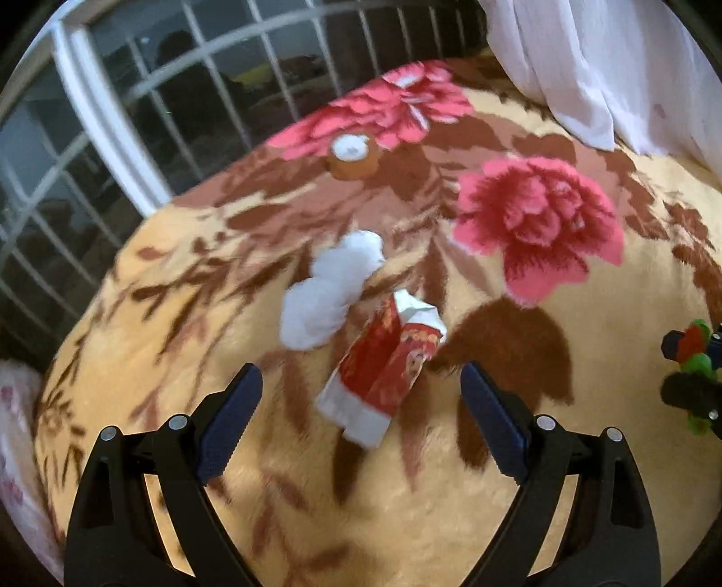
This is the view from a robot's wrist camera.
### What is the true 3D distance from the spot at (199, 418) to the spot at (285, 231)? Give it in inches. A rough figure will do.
Close to 8 inches.

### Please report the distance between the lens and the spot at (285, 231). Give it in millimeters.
Looks like 248 millimeters.

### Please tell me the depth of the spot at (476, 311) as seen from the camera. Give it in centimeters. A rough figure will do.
17 centimeters from the camera.

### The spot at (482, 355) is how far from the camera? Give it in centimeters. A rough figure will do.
Its depth is about 15 centimeters.

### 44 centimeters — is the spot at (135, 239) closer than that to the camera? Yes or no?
Yes.

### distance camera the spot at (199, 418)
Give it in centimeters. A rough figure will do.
7 centimeters from the camera.

